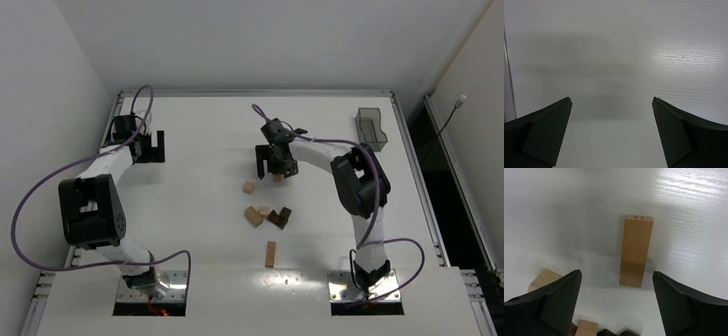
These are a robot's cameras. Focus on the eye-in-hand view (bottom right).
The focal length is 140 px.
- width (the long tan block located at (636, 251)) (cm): 2.5
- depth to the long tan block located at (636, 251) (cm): 12.8
